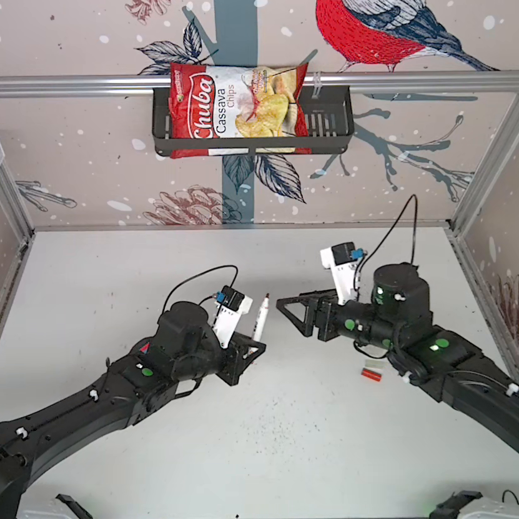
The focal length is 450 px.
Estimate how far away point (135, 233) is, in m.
1.251
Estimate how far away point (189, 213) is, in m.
1.250
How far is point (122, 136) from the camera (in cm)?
105.3
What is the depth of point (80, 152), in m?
1.106
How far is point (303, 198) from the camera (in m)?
1.228
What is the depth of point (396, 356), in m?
0.605
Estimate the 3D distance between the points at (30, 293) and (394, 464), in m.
0.881
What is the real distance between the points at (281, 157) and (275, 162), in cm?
1.8
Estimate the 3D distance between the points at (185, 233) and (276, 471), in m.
0.667
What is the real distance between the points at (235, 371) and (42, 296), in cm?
60.0
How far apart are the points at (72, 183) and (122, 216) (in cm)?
15.6
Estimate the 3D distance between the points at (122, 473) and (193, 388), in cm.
27.9
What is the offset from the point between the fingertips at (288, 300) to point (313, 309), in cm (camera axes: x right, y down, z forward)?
2.3, 0.6, -9.3
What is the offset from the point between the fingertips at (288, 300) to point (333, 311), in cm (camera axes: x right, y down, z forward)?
5.3, 1.0, -9.2
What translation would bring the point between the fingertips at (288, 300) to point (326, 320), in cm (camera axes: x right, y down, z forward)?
4.1, 2.0, -10.3
